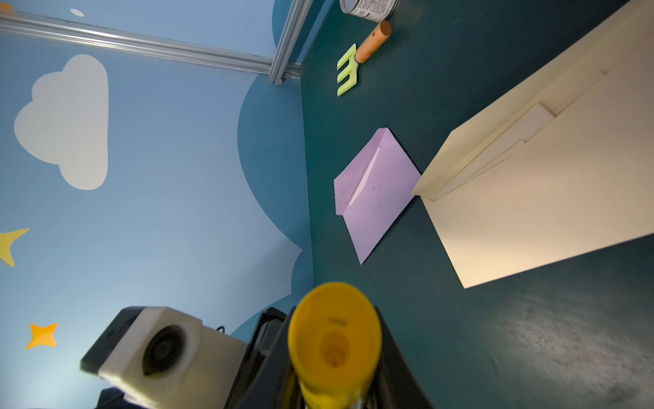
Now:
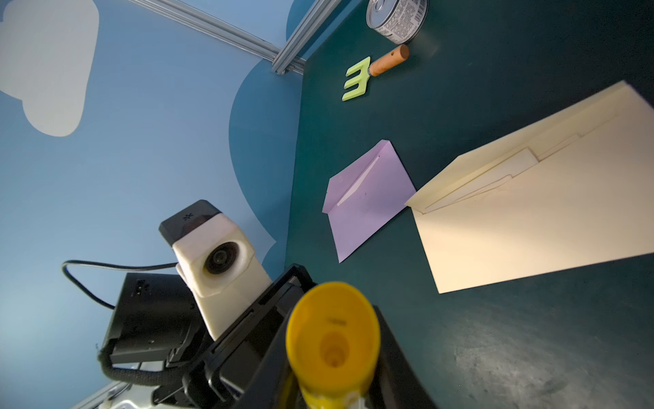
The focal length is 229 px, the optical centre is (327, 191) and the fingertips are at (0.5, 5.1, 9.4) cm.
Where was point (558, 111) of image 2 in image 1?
[566, 49]
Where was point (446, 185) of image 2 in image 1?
[453, 164]
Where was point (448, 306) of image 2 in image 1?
[477, 302]
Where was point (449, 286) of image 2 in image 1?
[474, 279]
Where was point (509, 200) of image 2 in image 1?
[527, 169]
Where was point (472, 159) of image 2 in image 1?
[472, 129]
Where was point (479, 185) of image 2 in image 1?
[489, 158]
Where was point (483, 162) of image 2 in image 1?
[489, 130]
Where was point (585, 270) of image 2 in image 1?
[638, 243]
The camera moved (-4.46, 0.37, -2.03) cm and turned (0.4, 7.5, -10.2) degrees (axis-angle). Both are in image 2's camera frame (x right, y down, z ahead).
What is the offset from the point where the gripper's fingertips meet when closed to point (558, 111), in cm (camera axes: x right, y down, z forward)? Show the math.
Same point in image 1: (566, 49)
Lens distortion: small
With the camera's turn undone = (566, 49) rotated by (-0.4, -7.5, 10.2) degrees = (528, 104)
Shift in x = 528 - 558 = -30 px
Pixels from centre = 528 - 327 = 201 px
Depth = (focal length × move right - pixels from centre × move ahead) / shift = (229 × (-4.46) - 201 × (-2.03)) / (-30) = (-1021.34 - (-408.03)) / (-30) = -613.31 / (-30) = 20.4 cm
Right of the camera ≈ 20.6 cm
Down from the camera ≈ -6.6 cm
From the fingertips = (right, down, depth) - fingertips = (20.6, -6.6, 20.4) - (0.5, 5.1, 9.4) = (20.1, -11.7, 11.0) cm
Is that point where the fingertips would close? no
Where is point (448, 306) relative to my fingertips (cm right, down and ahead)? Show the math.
Same point in image 1: (477, 302)
Lens distortion: small
With the camera's turn undone = (477, 302) rotated by (-0.4, -7.5, 10.2) degrees = (418, 317)
Shift in x = 418 - 448 = -30 px
Pixels from centre = 418 - 327 = 91 px
Depth = (focal length × move right - pixels from centre × move ahead) / shift = (229 × (-4.46) - 91 × (-2.03)) / (-30) = (-1021.34 - (-184.73)) / (-30) = -836.61 / (-30) = 27.9 cm
Right of the camera ≈ 14.9 cm
Down from the camera ≈ 13.1 cm
From the fingertips = (right, down, depth) - fingertips = (14.9, 13.1, 27.9) - (0.5, 5.1, 9.4) = (14.4, 8.0, 18.5) cm
Is that point where the fingertips would close? no
